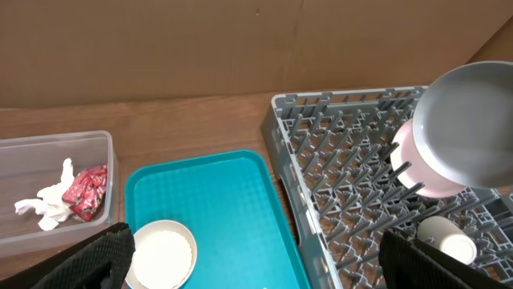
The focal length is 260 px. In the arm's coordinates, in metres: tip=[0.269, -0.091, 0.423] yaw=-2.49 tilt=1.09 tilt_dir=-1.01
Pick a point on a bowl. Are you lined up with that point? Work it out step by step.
Bowl: at (164, 225)
Where the gripper would land, going straight down: below the picture
Gap right in the picture ≈ -0.101 m
Gap up in the picture ≈ 0.130 m
Picture right, in the arm's axes = (cos(yaw), sin(yaw)) = (cos(-2.49), sin(-2.49)) = (-0.795, -0.606)
Picture up, in the arm's axes = (-sin(yaw), cos(yaw)) = (0.606, -0.795)
Move = gap right · picture right + gap up · picture up = -0.101 · (-0.795, -0.606) + 0.130 · (0.606, -0.795) = (0.159, -0.042) m
Target = tip + move = (0.269, -0.091) + (0.159, -0.042) = (0.428, -0.133) m
Length of the move = √(0.159² + (-0.042)²) = 0.164 m
Lined up (within 0.02 m)? 0.164 ≥ 0.02, so no
